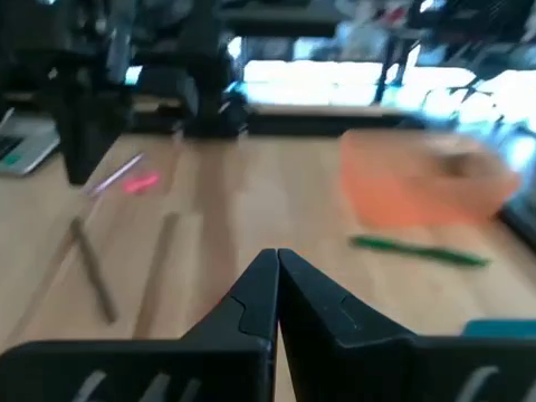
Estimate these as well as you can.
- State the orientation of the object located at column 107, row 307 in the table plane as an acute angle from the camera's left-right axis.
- 55 deg
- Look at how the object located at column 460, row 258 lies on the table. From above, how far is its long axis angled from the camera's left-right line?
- 7 deg
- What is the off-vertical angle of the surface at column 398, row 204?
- 4 deg
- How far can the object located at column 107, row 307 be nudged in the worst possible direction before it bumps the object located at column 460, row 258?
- 24.8 cm
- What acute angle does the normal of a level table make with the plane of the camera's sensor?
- 34 deg
